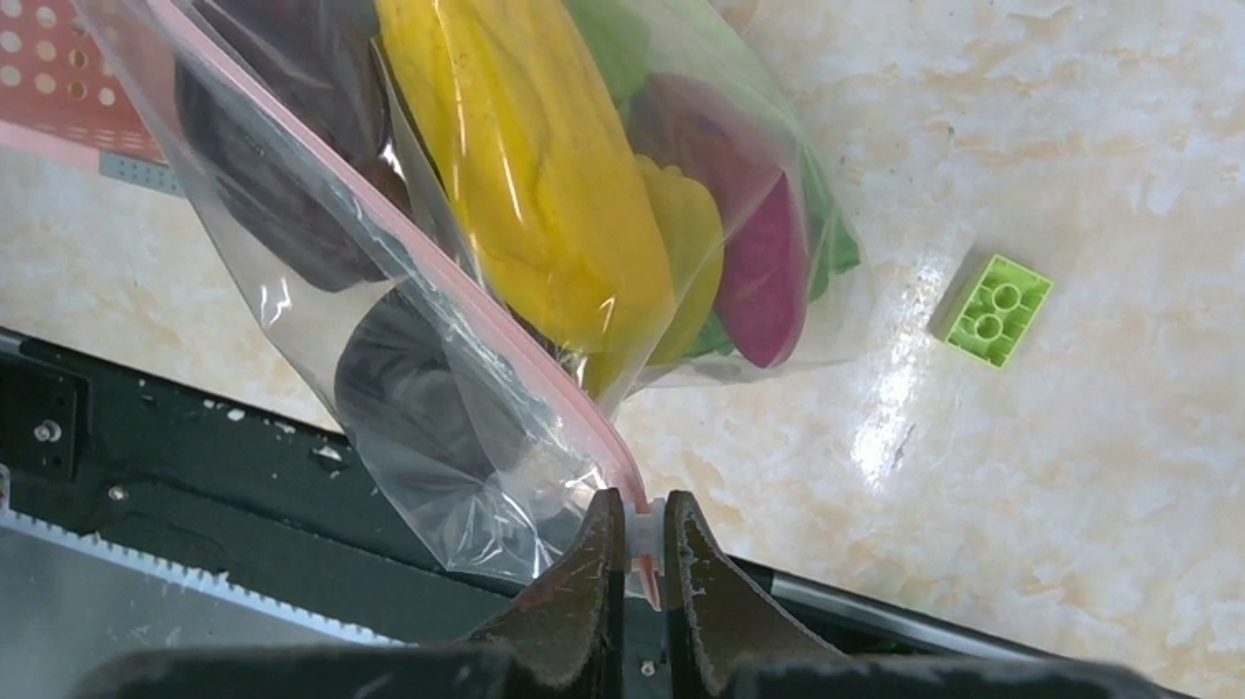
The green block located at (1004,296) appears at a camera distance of thirty-five centimetres.
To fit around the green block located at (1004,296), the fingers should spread three centimetres.
